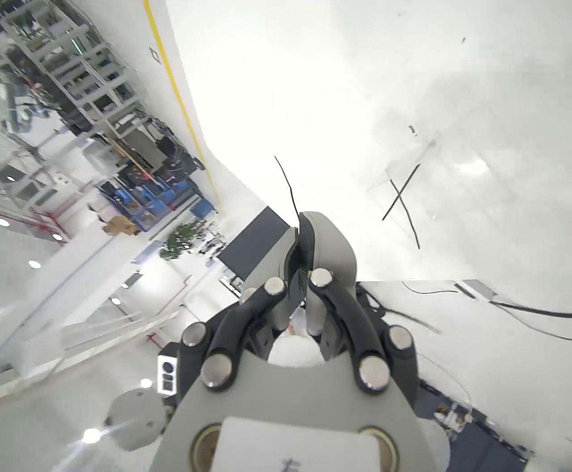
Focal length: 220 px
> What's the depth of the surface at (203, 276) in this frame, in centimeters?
510.4
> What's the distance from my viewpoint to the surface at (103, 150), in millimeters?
3260
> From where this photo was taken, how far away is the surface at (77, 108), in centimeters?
240.4
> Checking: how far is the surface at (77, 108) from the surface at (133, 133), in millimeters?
986
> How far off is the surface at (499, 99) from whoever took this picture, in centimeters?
14.0
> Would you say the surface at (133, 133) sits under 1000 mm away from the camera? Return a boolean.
False
